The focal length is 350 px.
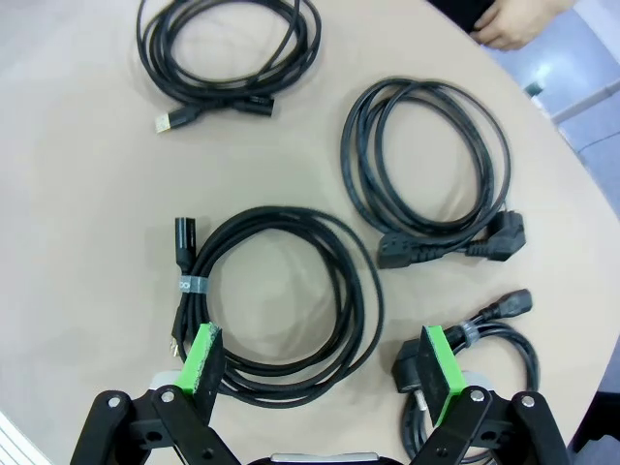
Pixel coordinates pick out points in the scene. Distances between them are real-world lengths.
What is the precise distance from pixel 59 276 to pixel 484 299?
360mm

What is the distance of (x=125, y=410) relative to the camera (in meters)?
0.080

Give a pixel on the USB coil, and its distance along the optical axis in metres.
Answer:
(228, 91), 0.248 metres

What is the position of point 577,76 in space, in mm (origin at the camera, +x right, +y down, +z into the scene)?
(1686, -1048, 1576)

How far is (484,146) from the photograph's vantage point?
0.294m

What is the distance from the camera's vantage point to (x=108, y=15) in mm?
252

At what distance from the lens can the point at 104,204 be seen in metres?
0.238

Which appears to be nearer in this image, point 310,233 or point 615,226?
point 310,233

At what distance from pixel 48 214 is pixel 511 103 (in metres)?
0.459

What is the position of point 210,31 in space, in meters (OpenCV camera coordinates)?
(-0.091, -0.189, 0.267)

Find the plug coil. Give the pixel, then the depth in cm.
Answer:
(359, 161), 27.1 cm

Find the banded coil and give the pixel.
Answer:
(280, 215)

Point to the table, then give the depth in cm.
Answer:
[77,194], 23.5 cm

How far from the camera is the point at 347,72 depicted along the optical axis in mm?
284

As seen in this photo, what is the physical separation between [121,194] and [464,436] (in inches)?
10.43

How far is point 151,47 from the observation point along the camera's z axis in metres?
0.248

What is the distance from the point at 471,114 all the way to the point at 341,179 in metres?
0.155

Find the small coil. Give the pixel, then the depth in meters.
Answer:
[504, 307], 0.275 meters

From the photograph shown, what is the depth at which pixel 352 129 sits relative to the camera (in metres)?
0.277

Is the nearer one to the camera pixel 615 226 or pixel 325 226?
pixel 325 226

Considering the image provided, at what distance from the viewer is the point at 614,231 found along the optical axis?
0.335m
